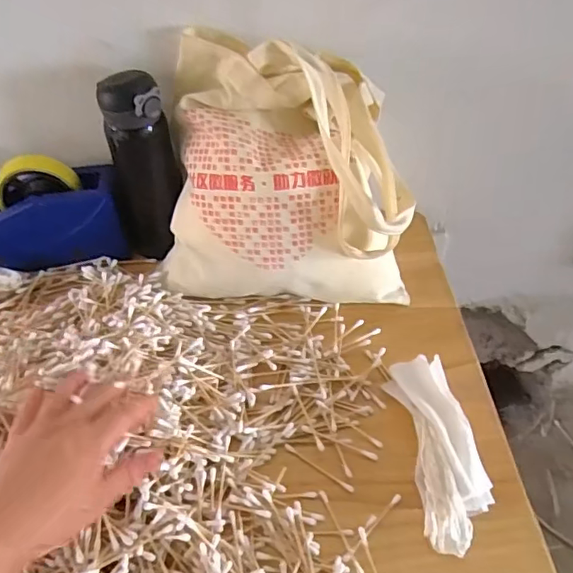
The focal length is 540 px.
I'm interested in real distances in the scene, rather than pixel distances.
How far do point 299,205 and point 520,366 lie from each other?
2.260 ft

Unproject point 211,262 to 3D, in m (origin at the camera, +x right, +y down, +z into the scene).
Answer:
(-0.080, -0.025, 0.576)

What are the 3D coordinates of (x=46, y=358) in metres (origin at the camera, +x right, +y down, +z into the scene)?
(-0.216, 0.065, 0.485)

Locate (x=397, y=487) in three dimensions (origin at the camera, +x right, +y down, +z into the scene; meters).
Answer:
(0.096, 0.174, 0.467)

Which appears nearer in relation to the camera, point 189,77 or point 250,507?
point 250,507

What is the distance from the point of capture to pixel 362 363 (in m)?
0.559

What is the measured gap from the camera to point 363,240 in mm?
554

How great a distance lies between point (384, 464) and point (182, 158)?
36.8 cm

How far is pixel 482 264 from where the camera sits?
0.868 m

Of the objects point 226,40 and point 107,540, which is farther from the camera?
point 226,40

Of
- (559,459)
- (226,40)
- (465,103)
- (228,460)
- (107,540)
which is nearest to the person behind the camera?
(107,540)

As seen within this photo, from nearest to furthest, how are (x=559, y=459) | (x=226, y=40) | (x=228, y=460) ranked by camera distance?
(x=228, y=460) < (x=226, y=40) < (x=559, y=459)

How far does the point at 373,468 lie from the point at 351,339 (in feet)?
0.451

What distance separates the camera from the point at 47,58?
0.564 m

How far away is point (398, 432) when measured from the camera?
0.503m

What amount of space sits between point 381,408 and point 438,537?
0.125m

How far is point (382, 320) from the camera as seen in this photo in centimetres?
58.5

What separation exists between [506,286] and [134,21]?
647mm

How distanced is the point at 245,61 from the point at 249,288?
226 millimetres

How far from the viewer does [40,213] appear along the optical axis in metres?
0.579

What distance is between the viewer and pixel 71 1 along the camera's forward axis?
536mm

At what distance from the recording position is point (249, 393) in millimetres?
510

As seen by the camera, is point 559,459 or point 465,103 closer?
point 465,103
